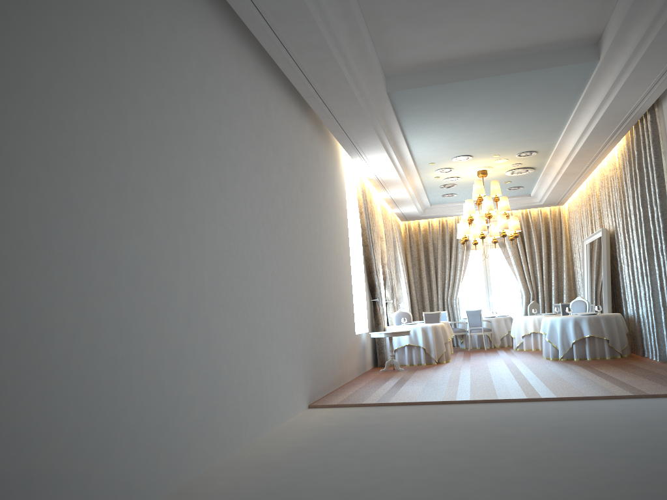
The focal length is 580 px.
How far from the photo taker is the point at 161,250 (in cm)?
421

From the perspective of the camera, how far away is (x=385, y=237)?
15.0 meters

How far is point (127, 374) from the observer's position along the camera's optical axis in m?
3.65

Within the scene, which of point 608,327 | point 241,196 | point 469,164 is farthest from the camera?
point 469,164

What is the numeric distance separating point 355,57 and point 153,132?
3588 millimetres

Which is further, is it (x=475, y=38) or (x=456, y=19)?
(x=475, y=38)

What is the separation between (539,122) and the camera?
10.3 meters

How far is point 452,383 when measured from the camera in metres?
8.70

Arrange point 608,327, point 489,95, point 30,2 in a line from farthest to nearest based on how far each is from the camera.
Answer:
point 608,327 → point 489,95 → point 30,2

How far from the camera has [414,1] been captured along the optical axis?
6.49 m

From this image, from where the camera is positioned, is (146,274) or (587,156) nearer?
(146,274)

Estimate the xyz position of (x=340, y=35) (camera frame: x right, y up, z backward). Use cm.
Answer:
(8, 238, -642)

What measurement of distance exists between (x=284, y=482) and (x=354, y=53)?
16.3 feet

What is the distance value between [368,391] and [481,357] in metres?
5.45

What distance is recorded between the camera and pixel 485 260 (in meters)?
18.4

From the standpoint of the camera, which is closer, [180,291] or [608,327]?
[180,291]

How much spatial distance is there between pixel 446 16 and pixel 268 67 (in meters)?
2.22

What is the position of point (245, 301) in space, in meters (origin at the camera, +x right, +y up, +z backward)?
(-0.87, -0.50, -5.68)

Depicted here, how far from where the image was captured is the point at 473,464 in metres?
4.22

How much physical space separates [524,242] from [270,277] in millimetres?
13268

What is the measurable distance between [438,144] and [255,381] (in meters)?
7.05

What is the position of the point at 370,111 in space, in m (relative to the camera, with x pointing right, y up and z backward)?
(0.55, 2.07, -8.59)

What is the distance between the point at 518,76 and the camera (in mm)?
8182
